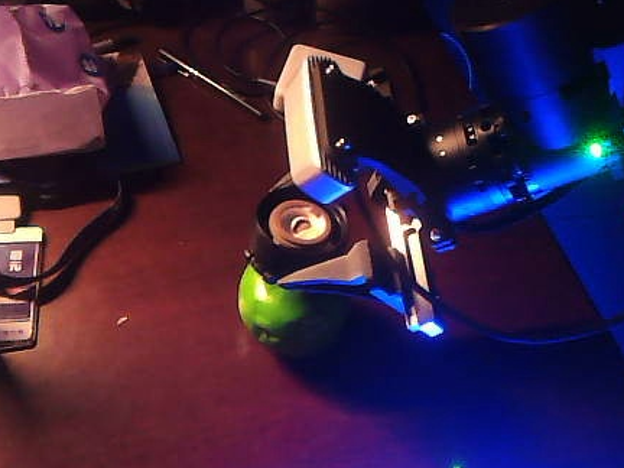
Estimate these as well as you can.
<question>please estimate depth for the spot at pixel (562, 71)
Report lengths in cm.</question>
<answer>29.8 cm.</answer>
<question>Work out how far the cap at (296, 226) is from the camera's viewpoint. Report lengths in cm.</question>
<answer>The depth is 41.9 cm.</answer>
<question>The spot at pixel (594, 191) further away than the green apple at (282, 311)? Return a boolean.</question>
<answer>true</answer>
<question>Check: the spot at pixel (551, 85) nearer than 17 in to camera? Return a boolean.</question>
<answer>true</answer>
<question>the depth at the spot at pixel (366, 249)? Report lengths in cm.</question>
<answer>The depth is 35.1 cm.</answer>
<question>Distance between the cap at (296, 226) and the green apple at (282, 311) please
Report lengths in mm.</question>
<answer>~62 mm</answer>
